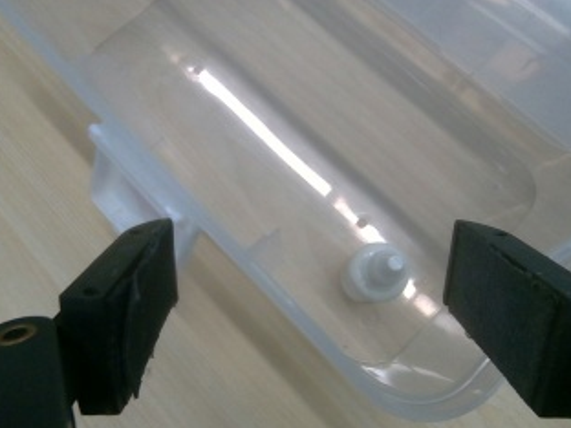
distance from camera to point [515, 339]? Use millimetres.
roughly 79 mm

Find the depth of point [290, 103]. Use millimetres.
roughly 282 mm

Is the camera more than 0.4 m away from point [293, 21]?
no

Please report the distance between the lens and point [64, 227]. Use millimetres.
roughly 266 mm

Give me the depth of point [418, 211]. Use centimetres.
roughly 26.4 cm

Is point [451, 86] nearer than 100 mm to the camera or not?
no

